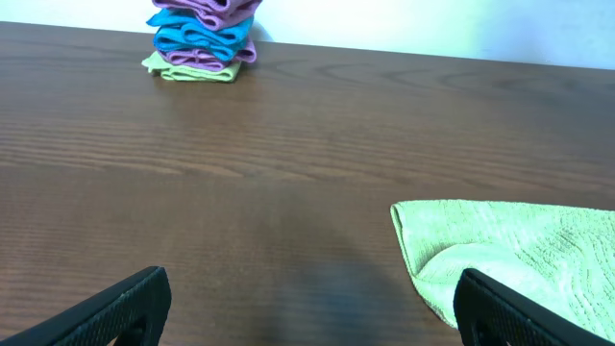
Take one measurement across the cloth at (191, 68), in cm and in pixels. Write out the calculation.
Actual size ≈ 13.8 cm
Edges: (141, 63), (237, 74)
Size in the image = √((237 - 141)² + (74 - 63)²) = 97 px
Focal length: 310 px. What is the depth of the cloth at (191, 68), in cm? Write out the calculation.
Distance = focal length · actual size / size in the image = 310 · 13.8 / 97 = 44.1 cm
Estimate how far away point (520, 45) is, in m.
0.599
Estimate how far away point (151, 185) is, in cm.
30.2
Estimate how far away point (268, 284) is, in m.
0.239
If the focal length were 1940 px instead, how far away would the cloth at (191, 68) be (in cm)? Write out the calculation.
Distance = focal length · actual size / size in the image = 1940 · 13.8 / 97 = 276.0 cm
